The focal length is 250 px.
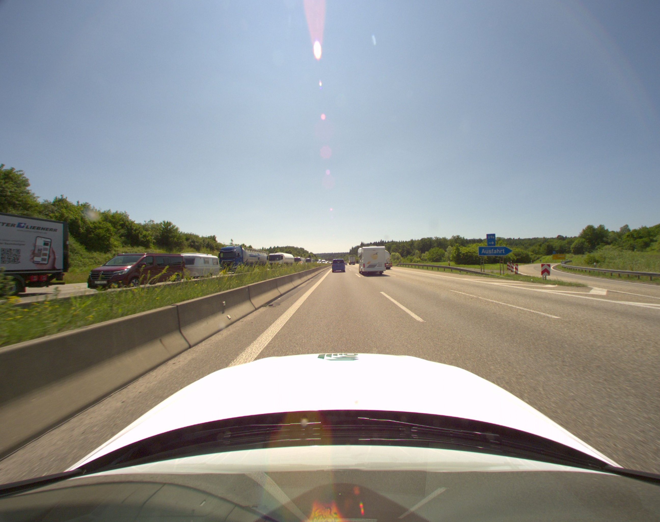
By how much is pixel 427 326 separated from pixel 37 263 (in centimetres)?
1713

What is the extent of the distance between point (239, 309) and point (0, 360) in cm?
484

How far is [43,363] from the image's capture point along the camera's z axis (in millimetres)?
2419

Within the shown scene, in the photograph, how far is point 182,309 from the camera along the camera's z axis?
15.1ft

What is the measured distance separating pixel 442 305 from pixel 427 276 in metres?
14.4

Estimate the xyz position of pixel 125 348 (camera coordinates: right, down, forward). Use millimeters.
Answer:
(-2800, 1169, 3304)

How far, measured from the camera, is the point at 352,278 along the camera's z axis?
2156 cm

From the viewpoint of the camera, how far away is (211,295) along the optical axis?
5631 millimetres

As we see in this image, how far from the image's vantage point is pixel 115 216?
1440 inches

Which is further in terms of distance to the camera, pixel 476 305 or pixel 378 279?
pixel 378 279

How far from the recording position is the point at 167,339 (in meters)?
4.07

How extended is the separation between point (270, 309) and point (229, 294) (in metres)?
1.85

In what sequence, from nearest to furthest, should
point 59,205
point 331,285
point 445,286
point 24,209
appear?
1. point 445,286
2. point 331,285
3. point 24,209
4. point 59,205

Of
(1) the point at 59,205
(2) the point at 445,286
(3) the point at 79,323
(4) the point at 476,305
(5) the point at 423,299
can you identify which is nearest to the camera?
(3) the point at 79,323

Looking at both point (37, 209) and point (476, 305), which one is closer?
point (476, 305)

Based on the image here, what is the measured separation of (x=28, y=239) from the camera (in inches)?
444

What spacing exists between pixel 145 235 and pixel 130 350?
4478 cm

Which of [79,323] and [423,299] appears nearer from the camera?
[79,323]

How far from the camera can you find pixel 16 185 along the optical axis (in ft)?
78.8

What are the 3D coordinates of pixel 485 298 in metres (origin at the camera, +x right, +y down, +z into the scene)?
(5.67, 1.45, 9.30)

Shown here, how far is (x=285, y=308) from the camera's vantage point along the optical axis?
322 inches

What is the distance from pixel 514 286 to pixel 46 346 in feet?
53.1

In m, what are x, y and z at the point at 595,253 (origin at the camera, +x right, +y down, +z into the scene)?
(48.36, -1.10, 45.84)
